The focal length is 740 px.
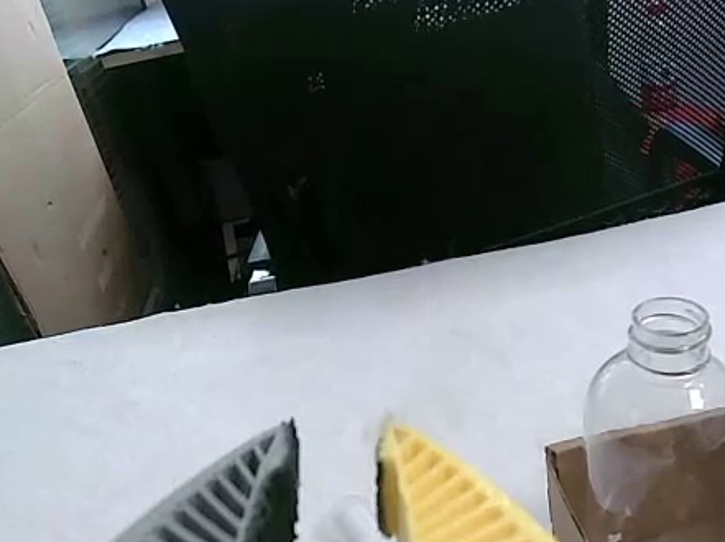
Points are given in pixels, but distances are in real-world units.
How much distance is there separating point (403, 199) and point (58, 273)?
2.602ft

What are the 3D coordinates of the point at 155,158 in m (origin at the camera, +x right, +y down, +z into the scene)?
(-0.508, -0.276, 1.826)

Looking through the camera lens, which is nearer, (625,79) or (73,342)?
(73,342)

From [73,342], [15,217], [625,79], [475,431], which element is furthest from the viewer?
[15,217]

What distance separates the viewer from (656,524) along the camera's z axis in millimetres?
206

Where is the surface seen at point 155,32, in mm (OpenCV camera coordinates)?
(-473, -545, 1713)

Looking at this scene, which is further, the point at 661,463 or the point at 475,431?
the point at 475,431

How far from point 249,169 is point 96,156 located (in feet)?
3.088

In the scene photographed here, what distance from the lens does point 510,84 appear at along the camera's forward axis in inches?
22.22

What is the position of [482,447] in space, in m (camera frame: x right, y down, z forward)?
(0.052, 0.077, 0.321)

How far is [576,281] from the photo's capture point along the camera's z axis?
0.422 meters

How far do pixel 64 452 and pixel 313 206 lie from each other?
348mm

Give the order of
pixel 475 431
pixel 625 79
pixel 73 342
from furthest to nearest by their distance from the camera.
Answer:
1. pixel 625 79
2. pixel 73 342
3. pixel 475 431

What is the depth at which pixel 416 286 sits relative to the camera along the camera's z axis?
1.469 ft

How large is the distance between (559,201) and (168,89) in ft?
4.345

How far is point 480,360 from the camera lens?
1.227ft

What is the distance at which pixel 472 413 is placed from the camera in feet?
1.118

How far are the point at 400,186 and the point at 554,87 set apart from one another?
14.6 cm

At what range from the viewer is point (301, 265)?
70.9 cm

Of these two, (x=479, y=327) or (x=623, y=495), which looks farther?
(x=479, y=327)

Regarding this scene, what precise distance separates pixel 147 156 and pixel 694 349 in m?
1.720

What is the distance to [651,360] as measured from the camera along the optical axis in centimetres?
19.1

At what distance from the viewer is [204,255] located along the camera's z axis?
6.427ft
